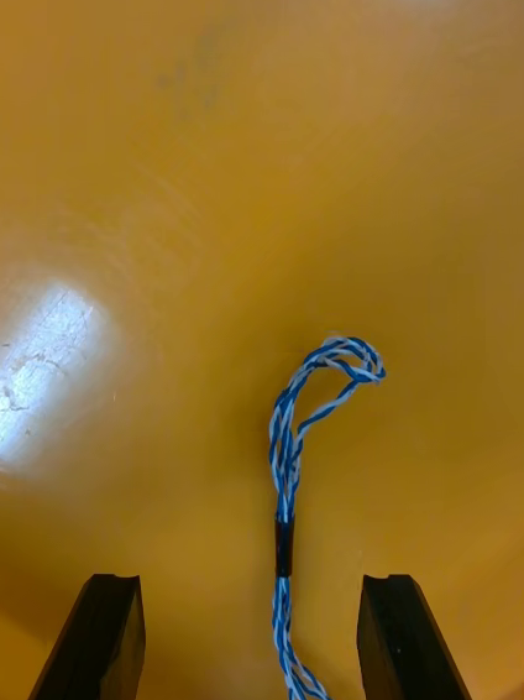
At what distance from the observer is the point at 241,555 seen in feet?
0.483

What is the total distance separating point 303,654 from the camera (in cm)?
15.9

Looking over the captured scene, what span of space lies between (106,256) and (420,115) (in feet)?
0.267

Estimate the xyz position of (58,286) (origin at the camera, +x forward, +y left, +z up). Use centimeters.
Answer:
(12.2, 5.1, 1.6)

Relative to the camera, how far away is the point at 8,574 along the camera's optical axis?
0.490 ft

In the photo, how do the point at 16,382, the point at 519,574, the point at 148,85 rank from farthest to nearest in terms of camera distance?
the point at 519,574 → the point at 16,382 → the point at 148,85

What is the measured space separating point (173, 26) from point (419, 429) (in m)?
0.116

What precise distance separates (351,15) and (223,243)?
57mm

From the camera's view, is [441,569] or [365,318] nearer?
[365,318]

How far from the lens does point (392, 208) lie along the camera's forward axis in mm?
118

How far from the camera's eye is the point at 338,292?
123 mm

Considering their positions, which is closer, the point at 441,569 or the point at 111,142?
the point at 111,142

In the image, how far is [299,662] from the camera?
0.158 metres

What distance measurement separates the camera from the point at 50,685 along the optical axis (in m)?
0.076

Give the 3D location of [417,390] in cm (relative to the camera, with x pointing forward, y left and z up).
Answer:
(13.1, -4.2, -1.1)

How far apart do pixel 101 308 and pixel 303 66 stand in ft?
0.244

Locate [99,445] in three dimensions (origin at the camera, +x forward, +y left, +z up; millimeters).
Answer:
(136, 46, -27)

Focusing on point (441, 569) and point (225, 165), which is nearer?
point (225, 165)

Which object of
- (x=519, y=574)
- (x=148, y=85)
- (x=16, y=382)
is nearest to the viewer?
(x=148, y=85)

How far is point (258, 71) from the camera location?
4.26 inches

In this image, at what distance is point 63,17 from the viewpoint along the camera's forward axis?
10.5 cm

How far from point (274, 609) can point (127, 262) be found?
111 mm

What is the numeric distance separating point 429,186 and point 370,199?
14 mm
